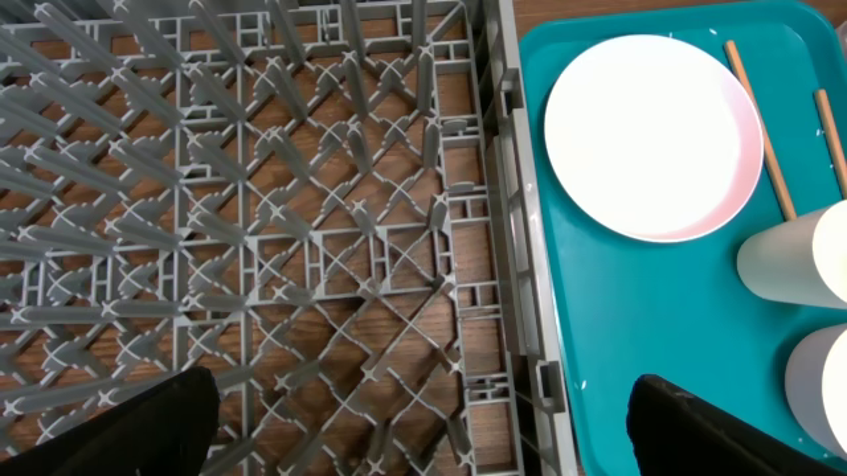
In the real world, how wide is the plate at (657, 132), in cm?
18.4 cm
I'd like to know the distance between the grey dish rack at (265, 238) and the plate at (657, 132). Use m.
0.349 m
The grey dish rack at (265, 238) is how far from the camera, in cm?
34.5 cm
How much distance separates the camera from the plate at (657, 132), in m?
0.379 m
